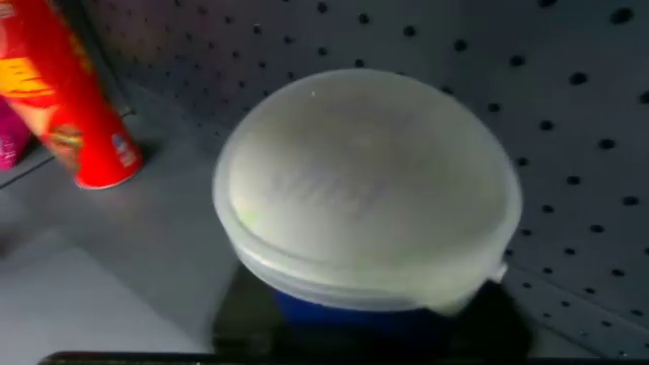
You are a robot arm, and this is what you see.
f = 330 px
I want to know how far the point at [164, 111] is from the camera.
about 14.6 inches

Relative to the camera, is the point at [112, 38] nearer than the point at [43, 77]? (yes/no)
no

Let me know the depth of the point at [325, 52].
about 8.8 inches

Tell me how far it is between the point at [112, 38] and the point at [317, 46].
about 9.7 inches

